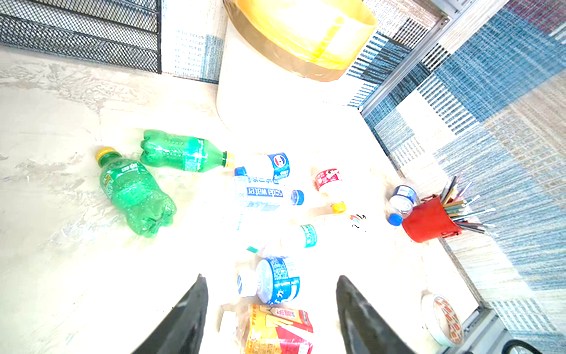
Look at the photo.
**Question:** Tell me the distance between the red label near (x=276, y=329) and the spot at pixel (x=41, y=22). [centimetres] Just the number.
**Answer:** 63.2

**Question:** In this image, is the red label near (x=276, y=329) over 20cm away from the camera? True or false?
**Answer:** True

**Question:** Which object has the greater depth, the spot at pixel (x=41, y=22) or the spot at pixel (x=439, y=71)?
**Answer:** spot at pixel (x=439, y=71)

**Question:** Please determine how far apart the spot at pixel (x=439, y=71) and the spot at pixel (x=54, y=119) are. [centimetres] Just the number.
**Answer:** 99.9

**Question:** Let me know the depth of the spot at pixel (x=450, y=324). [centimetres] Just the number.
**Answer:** 43.7

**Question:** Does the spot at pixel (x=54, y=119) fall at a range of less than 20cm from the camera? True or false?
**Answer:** False

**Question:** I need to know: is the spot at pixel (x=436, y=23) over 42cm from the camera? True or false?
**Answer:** True

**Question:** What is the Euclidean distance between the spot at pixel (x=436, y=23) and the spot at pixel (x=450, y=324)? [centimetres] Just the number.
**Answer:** 79.6

